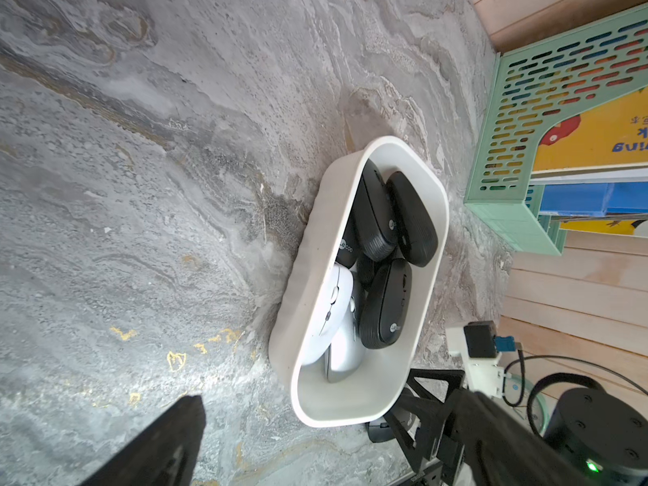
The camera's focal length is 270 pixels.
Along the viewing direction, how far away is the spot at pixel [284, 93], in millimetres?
Approx. 241 millimetres

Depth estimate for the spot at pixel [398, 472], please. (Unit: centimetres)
Approx. 43.4 centimetres

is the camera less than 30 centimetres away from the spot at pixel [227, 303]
Yes

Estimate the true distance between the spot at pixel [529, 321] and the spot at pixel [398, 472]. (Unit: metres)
Approx. 0.465 metres

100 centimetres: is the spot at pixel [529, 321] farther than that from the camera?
No

